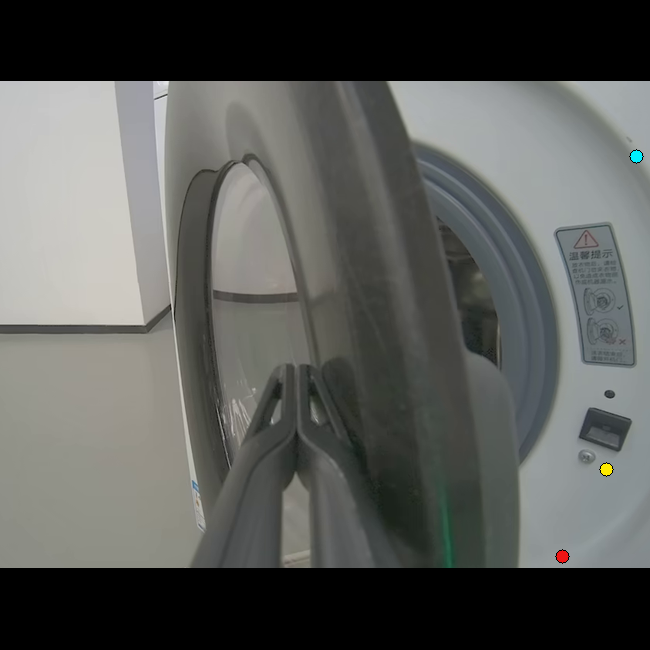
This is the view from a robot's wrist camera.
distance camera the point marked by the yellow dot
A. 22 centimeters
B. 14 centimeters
A
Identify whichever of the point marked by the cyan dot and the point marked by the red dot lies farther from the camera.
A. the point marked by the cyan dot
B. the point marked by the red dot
B
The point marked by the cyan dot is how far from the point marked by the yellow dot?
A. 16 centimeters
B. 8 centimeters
A
